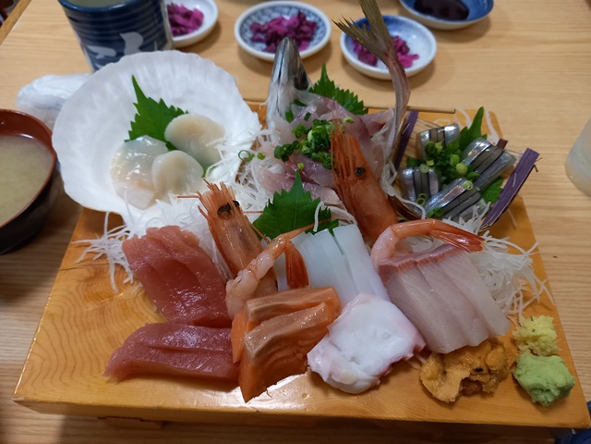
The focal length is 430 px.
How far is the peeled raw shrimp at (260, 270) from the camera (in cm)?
22.0
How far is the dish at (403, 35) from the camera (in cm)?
42.1
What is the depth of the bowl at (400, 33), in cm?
42.1
